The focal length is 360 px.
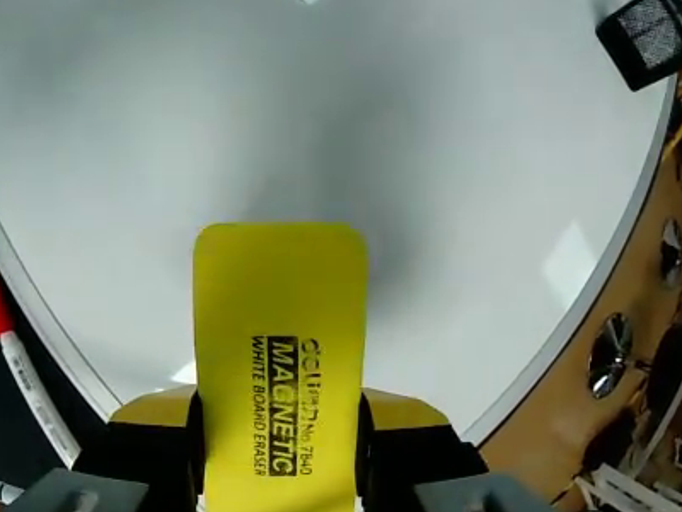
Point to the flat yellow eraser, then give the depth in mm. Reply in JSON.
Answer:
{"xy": [280, 350], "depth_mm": 89}

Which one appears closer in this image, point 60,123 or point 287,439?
point 287,439

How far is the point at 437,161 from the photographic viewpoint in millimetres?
191

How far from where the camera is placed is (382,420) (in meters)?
0.084

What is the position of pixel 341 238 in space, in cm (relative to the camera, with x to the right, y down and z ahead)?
(0.0, -0.5, 9.6)

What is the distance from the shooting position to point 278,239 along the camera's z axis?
9.2 cm

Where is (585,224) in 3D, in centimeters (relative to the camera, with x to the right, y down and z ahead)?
(18.1, -1.9, 21.8)

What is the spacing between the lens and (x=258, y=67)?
170 mm

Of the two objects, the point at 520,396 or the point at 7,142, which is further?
the point at 520,396

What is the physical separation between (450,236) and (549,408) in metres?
0.168

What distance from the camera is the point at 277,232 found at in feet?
0.302

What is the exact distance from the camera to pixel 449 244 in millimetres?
191

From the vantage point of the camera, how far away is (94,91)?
15.1 cm

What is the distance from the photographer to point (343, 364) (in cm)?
9.1

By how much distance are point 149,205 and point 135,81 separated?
0.241ft

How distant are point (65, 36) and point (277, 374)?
0.235 metres

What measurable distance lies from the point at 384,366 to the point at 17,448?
245mm

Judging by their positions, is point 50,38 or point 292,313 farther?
point 50,38
